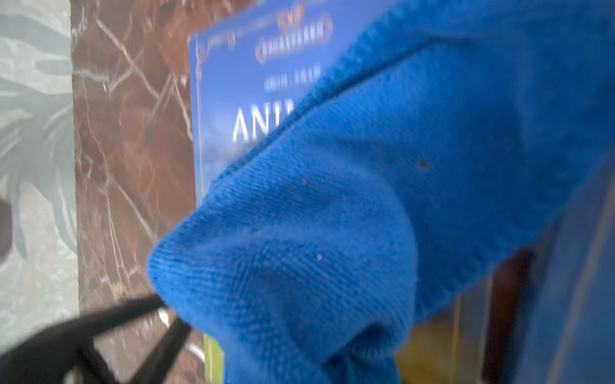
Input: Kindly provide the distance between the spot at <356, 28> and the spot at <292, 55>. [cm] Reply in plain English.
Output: My estimate is 2.7 cm.
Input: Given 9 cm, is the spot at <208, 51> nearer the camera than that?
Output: No
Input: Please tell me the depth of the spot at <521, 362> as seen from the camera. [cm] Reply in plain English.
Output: Roughly 6.7 cm.
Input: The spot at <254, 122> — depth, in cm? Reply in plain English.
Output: The depth is 10.7 cm.
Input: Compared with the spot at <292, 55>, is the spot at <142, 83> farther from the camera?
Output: Yes
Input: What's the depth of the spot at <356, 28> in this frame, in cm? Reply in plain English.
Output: It's 7.9 cm away.
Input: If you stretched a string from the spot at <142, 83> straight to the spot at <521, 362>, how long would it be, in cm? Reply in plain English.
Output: Somewhere around 26.9 cm.
